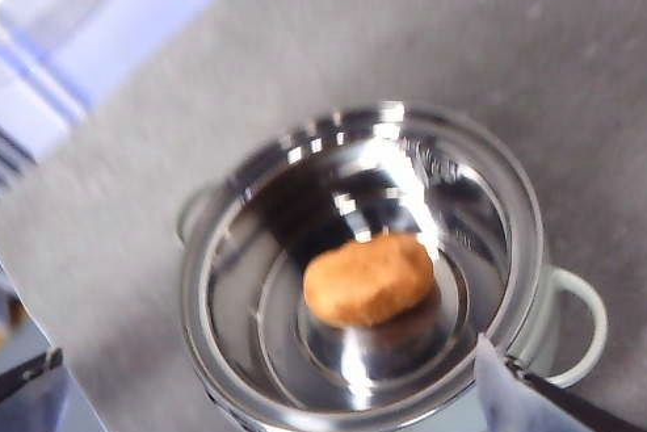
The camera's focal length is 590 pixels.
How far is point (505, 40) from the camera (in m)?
0.579
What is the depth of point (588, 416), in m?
0.100
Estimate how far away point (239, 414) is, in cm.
36.0
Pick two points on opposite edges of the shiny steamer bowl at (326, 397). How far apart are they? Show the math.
Physical size ≈ 22.6 cm
Opposite edges: (210, 396), (536, 200)
Size in the image = √((536 - 210)² + (396 - 200)²) = 380 px
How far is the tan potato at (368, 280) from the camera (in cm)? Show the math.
Physical size ≈ 8.7 cm
Opposite edges: (309, 305), (426, 256)
Size in the image = √((426 - 309)² + (305 - 256)²) = 127 px
Depth = focal length × physical size / size in the image = 590 × 8.7 / 127 = 40.4 cm
